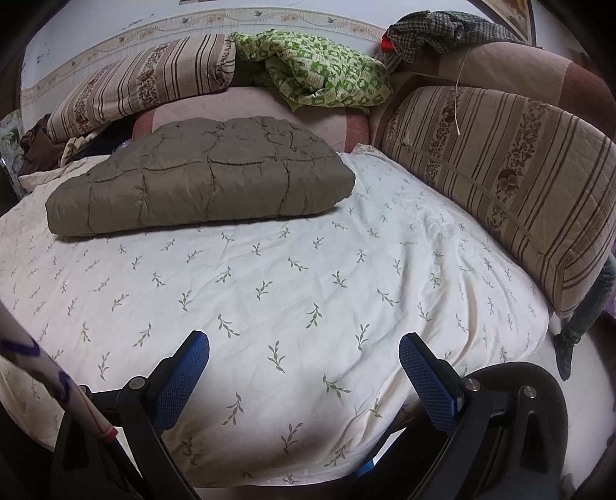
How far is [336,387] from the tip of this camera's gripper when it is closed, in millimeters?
72

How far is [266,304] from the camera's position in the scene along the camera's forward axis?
217 mm

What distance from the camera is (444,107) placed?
1.514 feet

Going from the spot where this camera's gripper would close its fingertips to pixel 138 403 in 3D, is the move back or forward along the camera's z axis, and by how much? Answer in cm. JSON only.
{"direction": "back", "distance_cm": 7.5}

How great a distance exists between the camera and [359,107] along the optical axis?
0.672 m

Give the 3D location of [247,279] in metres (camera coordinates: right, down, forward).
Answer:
(-0.059, 0.015, 0.240)

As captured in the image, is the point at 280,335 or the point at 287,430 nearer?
the point at 287,430

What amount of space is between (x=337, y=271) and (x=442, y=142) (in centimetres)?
52.4

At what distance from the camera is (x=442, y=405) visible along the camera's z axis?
0.064 meters

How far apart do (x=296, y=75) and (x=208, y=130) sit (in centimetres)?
37.4

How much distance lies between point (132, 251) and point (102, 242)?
0.080 m

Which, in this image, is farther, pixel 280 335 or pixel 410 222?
pixel 410 222

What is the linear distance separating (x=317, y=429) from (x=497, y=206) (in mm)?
498

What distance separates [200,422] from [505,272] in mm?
443

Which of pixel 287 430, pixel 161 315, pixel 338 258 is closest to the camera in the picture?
pixel 287 430

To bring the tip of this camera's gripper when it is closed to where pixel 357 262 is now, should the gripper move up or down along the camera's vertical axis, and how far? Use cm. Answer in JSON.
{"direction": "up", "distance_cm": 4.0}

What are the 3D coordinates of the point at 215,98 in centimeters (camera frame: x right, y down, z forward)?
(-27.7, -52.2, 56.5)

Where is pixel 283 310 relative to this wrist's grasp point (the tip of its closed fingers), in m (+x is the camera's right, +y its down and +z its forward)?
(-0.020, 0.005, 0.085)

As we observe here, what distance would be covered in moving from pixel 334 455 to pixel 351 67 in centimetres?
86.4

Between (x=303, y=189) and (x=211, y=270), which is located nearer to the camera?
(x=211, y=270)

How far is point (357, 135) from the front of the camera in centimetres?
70.7

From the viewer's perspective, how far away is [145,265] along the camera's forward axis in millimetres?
239

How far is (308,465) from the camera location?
13.2 cm

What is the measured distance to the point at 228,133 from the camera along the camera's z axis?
34.7cm

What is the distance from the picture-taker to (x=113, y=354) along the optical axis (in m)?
0.147

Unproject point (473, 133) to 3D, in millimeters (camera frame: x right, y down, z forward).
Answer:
(396, -311, 384)

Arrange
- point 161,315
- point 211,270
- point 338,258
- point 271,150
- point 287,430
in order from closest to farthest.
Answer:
point 287,430, point 161,315, point 211,270, point 338,258, point 271,150
